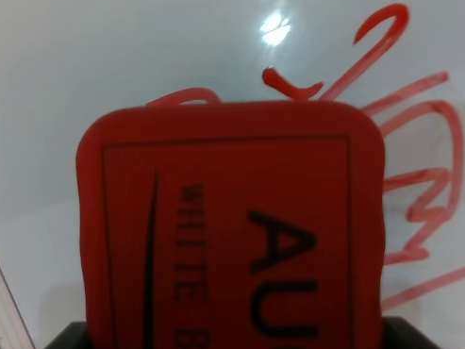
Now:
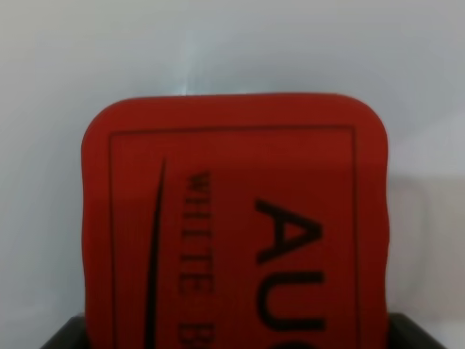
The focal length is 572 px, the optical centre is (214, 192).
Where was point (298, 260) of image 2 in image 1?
moved
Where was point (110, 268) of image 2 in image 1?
moved
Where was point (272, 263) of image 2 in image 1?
moved
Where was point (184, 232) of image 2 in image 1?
moved
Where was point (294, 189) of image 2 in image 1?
moved
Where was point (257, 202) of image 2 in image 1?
moved
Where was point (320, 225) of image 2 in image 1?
moved
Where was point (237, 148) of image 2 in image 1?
moved
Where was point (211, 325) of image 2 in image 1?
moved
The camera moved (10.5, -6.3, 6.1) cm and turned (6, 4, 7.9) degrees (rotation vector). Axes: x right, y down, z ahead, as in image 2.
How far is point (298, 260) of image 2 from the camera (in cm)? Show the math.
Same point in image 1: it moved, so can't triangulate
Depth by eye ≈ 9.7 cm
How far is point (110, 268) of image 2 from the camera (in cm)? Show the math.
Same point in image 1: it moved, so can't triangulate
Depth by eye ≈ 9.8 cm
